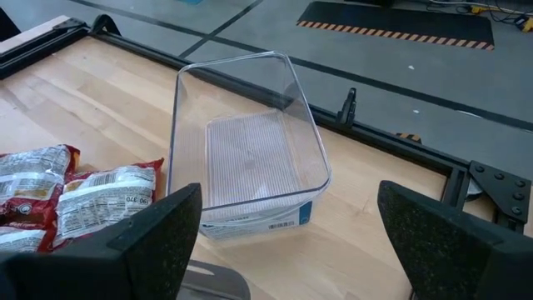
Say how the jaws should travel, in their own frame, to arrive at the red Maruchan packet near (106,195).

203 mm left, then 109 mm down, then 186 mm forward

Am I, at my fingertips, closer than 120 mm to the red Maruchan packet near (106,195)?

No

